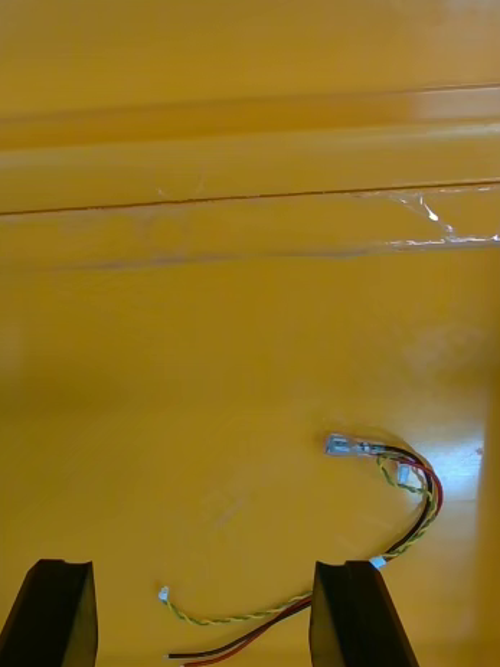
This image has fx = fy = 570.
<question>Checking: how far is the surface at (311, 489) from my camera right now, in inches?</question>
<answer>10.2 in</answer>
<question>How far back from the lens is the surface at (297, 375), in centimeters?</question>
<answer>23.4 cm</answer>
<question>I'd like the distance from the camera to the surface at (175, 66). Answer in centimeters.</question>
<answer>18.2 cm</answer>
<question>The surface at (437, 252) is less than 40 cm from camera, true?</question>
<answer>yep</answer>
